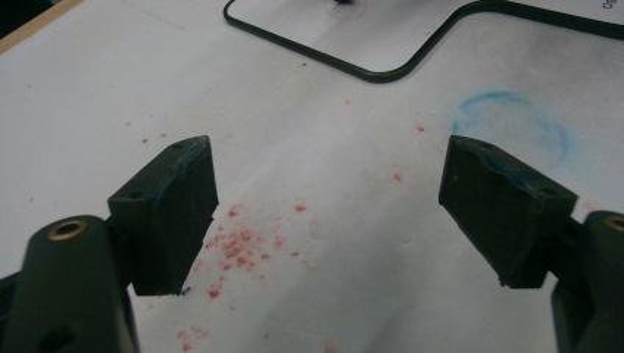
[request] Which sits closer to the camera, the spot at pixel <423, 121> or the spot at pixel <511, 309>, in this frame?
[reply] The spot at pixel <511, 309>
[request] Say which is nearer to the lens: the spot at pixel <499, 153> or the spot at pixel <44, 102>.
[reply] The spot at pixel <499, 153>
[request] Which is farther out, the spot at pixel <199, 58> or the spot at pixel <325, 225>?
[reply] The spot at pixel <199, 58>
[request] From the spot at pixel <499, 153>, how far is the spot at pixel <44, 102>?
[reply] 29.6 cm
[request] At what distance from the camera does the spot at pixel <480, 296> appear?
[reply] 11.0 cm
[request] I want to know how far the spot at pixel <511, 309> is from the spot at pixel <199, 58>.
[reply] 22.6 cm
